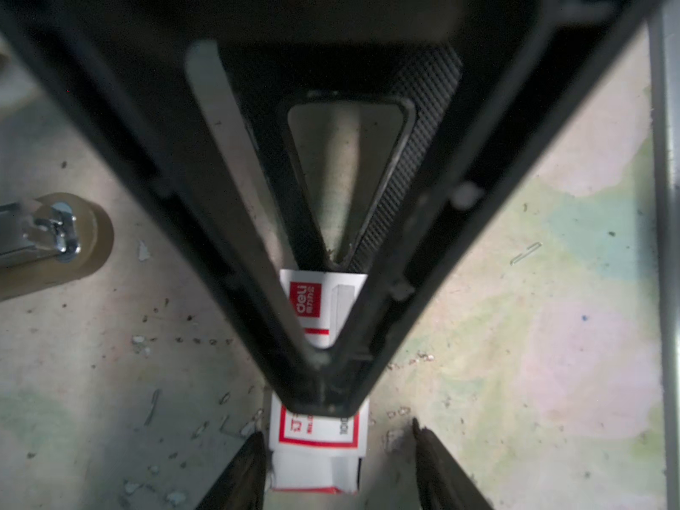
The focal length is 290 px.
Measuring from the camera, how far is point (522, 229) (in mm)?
103

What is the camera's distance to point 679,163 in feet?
0.346

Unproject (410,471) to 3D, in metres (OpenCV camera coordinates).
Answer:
(0.024, 0.068, 0.092)

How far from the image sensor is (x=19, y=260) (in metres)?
0.090

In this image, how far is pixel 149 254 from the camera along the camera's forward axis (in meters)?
0.105

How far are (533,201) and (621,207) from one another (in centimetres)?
3.1

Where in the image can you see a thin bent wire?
[525, 254]

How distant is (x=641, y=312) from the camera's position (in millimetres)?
98

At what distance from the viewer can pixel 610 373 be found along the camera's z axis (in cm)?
9.6

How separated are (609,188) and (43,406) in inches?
8.48

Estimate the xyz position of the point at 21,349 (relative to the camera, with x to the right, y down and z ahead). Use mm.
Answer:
(-116, 32, 101)

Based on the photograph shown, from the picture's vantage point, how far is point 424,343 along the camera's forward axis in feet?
0.322

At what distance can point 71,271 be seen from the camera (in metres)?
0.098

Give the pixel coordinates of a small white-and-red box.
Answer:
(320,434)

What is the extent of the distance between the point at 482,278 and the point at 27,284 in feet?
0.521

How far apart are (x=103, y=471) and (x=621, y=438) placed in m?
0.178
